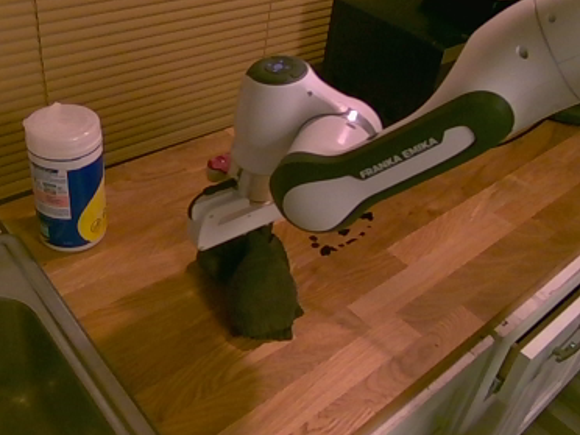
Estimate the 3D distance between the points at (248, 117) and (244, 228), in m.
0.189
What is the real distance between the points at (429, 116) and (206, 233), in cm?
34.1
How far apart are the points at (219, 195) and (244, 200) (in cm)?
3.4
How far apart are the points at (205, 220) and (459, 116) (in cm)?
34.8
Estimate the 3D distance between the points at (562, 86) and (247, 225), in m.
0.428
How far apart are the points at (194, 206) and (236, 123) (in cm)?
12.0
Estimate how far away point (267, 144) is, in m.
0.725
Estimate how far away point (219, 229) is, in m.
0.811
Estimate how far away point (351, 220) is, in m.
0.649
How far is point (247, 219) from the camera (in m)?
0.830
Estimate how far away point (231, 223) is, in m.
0.818
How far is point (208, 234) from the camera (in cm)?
80.5
